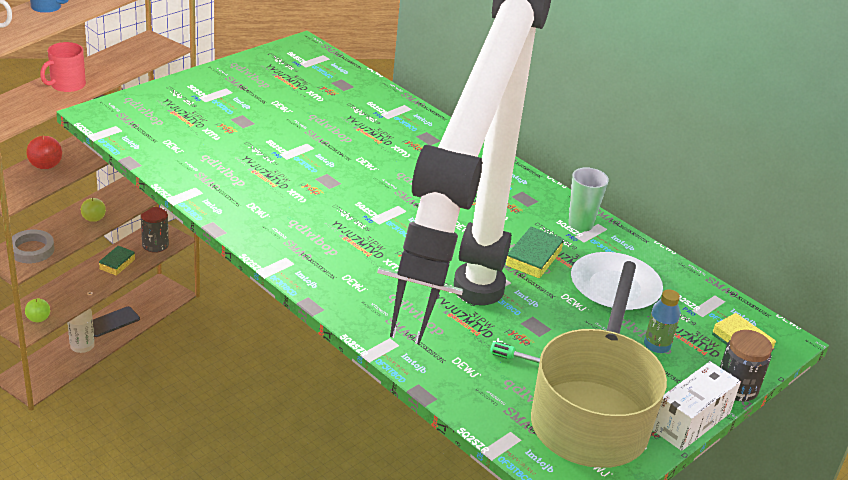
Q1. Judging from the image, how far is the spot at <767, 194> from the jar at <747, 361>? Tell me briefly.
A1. approx 0.68m

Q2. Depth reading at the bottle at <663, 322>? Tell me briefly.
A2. Estimated at 2.07m.

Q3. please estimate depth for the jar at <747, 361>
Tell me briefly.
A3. 1.98m from the camera.

